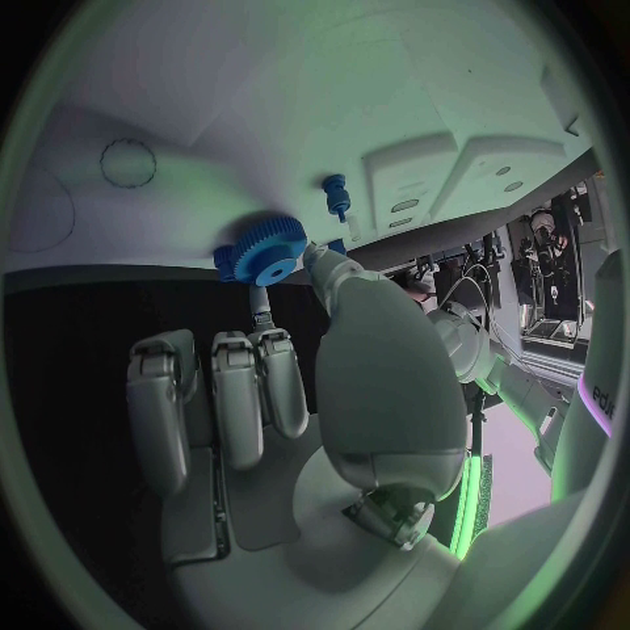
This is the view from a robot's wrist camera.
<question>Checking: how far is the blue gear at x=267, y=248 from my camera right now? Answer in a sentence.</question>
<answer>The distance between the lens and the blue gear at x=267, y=248 is 4.5 inches.</answer>
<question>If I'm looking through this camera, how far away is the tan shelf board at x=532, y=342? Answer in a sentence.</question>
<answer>I can't tell, because I don't see any tan shelf board.</answer>
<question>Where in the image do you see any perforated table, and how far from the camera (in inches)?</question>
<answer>The camera can't see the perforated table from here.</answer>
